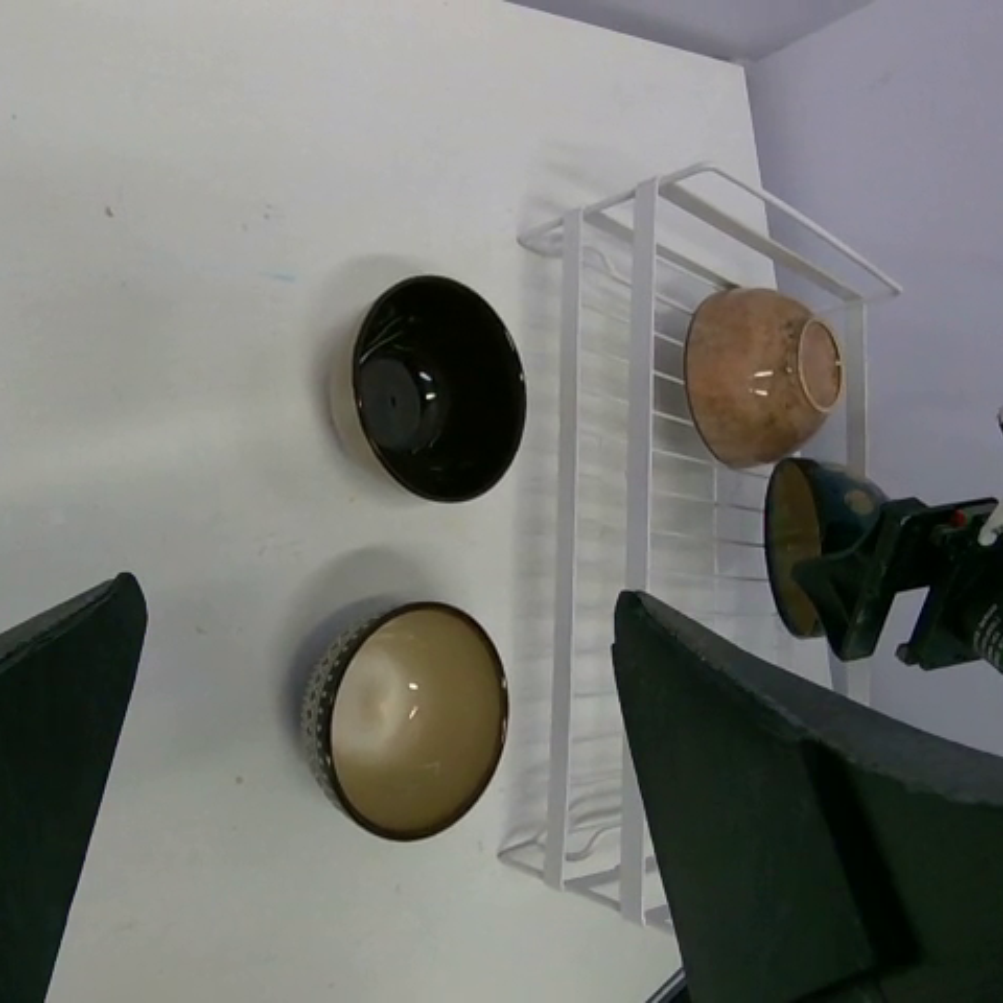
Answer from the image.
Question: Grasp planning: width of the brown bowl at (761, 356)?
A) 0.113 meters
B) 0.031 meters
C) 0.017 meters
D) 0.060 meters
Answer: A

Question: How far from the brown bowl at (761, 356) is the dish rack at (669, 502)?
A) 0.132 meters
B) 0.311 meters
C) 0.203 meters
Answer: A

